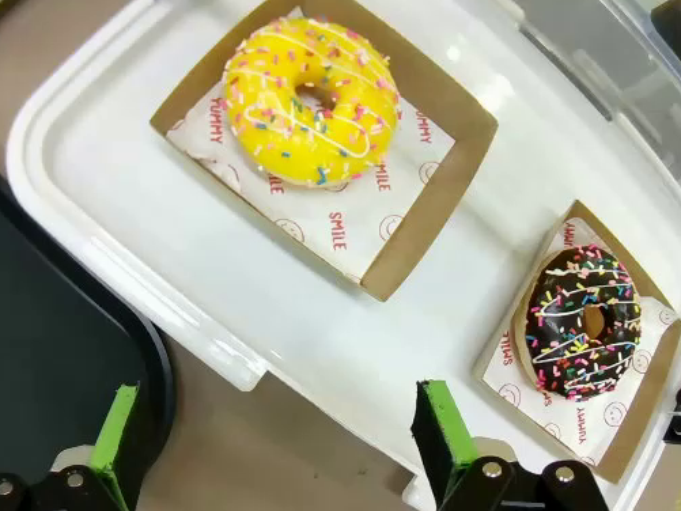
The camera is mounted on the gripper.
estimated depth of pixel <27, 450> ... 19.9 cm
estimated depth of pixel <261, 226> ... 24.1 cm
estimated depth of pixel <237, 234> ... 23.9 cm
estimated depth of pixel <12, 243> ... 21.6 cm
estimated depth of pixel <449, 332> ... 24.6 cm
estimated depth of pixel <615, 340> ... 23.7 cm
